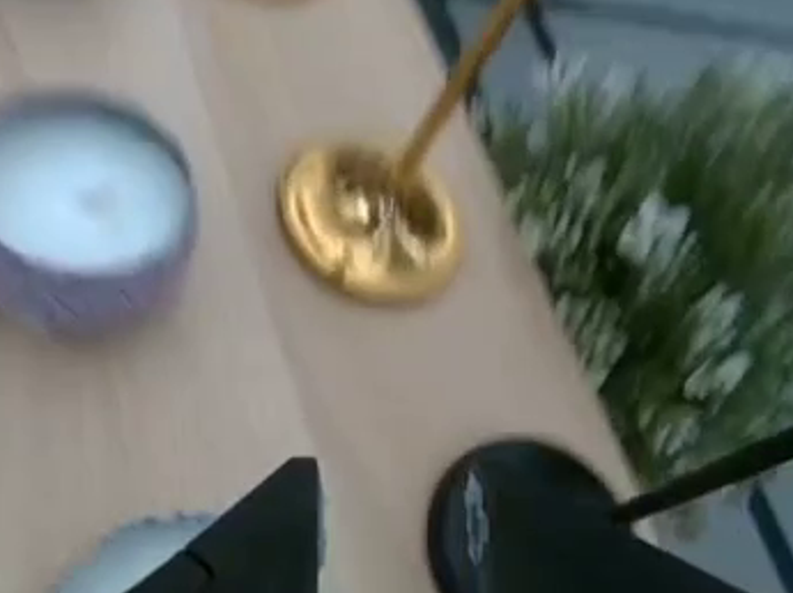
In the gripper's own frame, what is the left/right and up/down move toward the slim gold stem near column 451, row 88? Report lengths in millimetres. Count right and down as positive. [28, -53]
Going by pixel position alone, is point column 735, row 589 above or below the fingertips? below
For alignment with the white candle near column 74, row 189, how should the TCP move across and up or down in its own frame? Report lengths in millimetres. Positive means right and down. [-72, -30]
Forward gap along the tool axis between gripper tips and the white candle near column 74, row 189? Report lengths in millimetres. 92
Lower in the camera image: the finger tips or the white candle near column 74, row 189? the finger tips
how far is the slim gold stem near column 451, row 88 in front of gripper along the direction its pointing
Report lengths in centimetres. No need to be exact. 14
